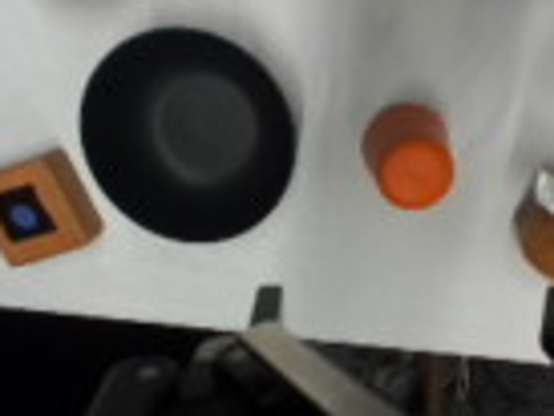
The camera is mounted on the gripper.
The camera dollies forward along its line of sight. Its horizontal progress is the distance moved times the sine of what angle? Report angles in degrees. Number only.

22

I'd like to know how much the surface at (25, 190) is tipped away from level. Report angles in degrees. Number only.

4

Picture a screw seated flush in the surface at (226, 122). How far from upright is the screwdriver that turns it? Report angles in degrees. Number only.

2

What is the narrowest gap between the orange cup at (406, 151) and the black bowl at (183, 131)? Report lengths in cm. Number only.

5.8

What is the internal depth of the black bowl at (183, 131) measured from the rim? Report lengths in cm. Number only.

5.7

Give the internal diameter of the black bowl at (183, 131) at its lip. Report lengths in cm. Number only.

16.5

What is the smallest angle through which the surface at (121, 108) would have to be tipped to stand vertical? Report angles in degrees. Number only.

29

